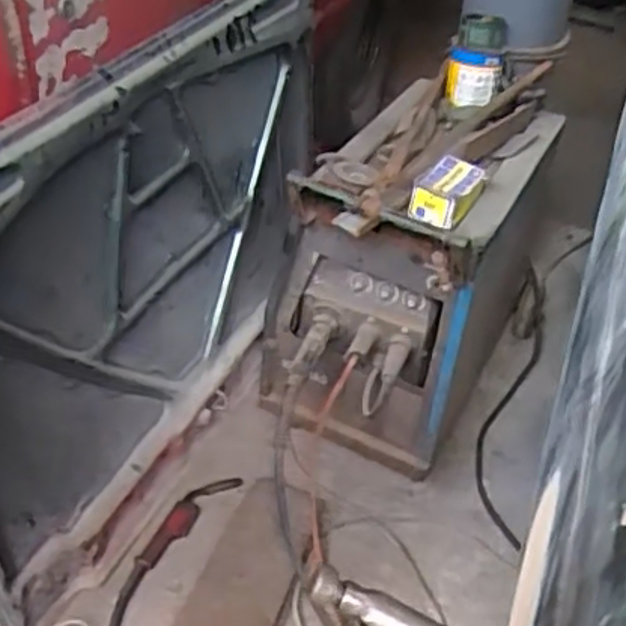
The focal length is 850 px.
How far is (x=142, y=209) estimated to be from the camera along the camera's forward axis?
1.462 m

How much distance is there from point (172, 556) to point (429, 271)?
722 mm

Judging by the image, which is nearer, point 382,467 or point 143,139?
point 143,139

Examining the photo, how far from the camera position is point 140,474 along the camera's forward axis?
5.388 ft

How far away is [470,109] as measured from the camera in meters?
1.669

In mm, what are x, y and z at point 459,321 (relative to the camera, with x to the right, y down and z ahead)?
(249, 12, 1479)

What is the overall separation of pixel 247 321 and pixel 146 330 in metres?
0.422

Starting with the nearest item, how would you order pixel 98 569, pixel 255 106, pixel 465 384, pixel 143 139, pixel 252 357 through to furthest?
1. pixel 143 139
2. pixel 98 569
3. pixel 255 106
4. pixel 252 357
5. pixel 465 384

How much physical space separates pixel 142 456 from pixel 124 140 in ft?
2.092

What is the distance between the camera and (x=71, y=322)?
4.492 ft

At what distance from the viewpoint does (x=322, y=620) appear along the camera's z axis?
5.125 ft

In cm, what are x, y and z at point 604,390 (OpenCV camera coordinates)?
(24.6, 6.4, 74.8)

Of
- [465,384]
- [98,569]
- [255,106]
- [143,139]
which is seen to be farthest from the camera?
[465,384]

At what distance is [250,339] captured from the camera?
198.7 centimetres

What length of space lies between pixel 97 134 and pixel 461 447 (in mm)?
1054

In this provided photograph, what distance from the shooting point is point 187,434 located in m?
1.767

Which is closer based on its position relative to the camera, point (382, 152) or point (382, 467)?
point (382, 152)

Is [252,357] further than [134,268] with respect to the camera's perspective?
Yes

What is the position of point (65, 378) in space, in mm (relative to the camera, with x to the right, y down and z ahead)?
(-412, 109, 1396)

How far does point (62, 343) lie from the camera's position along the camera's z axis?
4.471 ft

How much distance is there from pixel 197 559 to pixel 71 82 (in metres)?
0.911

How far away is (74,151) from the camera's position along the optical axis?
1.234m

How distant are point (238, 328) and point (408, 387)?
51.8 cm
